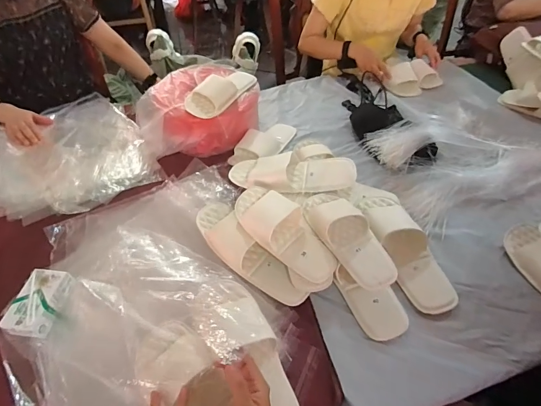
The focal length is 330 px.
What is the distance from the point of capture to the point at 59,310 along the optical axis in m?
0.579

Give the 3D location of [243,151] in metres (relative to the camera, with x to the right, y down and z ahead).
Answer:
(-0.069, -0.132, 0.854)

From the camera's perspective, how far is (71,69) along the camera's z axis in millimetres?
1072

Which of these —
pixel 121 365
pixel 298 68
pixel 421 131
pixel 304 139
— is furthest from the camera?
pixel 298 68

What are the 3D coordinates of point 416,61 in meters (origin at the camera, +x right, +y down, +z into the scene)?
(0.460, -0.443, 1.050)

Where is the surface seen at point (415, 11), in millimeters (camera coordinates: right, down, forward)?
(502, -660, 1153)

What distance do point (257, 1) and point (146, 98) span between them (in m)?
1.617

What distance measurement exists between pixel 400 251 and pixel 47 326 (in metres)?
0.642

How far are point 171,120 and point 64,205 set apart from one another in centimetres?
30.7

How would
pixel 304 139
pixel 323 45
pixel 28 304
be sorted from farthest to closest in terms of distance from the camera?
pixel 323 45 → pixel 304 139 → pixel 28 304

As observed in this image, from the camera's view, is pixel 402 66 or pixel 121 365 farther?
pixel 402 66

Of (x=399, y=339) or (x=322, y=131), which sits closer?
(x=399, y=339)

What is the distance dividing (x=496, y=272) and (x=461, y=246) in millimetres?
71

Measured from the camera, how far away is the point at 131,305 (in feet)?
1.813

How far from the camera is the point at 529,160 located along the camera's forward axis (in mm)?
759

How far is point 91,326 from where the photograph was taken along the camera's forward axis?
21.00 inches

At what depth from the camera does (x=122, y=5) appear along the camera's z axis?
2034 millimetres

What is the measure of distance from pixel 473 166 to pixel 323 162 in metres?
0.364

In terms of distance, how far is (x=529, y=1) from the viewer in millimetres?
1122

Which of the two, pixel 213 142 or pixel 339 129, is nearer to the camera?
pixel 213 142

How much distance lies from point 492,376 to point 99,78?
4.583 ft

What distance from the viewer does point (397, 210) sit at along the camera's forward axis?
2.255 feet

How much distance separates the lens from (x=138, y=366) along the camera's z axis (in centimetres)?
50.6
